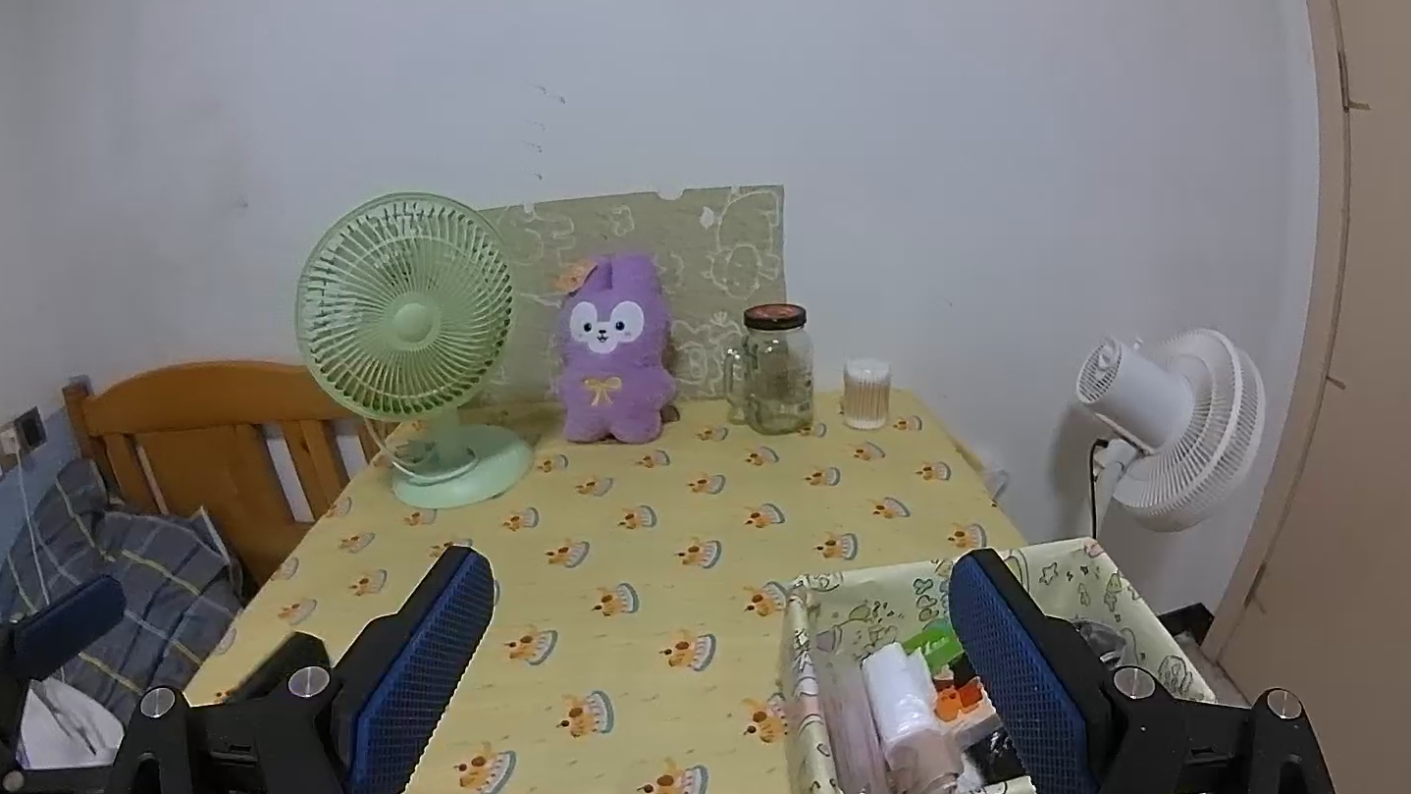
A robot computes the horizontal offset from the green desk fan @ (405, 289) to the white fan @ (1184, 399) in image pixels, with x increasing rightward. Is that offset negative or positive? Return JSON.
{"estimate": "positive"}

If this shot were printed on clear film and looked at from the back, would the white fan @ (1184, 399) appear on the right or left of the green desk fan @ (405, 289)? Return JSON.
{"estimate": "left"}

